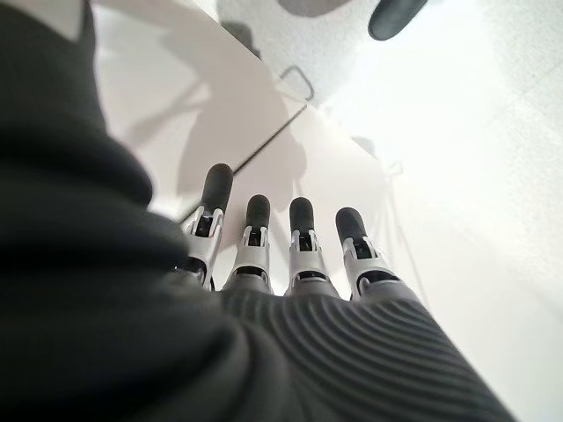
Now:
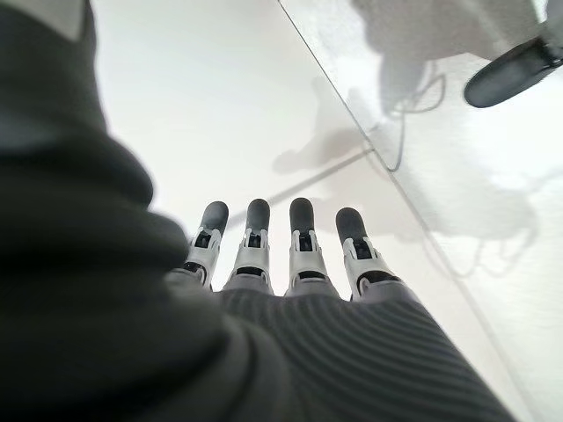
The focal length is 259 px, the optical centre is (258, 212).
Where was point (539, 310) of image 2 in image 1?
[484, 195]
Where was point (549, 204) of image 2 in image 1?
[463, 103]
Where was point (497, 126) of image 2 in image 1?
[401, 50]
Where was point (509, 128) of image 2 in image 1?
[412, 49]
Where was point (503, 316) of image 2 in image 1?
[458, 211]
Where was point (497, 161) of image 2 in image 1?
[411, 81]
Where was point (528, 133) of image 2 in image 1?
[427, 48]
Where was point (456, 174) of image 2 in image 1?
[382, 105]
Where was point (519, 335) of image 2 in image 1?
[476, 222]
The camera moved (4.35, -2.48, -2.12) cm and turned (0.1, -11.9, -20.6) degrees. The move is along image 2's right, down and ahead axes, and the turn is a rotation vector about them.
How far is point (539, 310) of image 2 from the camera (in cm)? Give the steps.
Match in image 1: (484, 195)
Lens distortion: too large to triangulate
Depth ≈ 43.5 cm
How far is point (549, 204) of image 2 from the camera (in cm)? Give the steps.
Match in image 1: (463, 103)
Lens distortion: too large to triangulate
Depth ≈ 39.5 cm
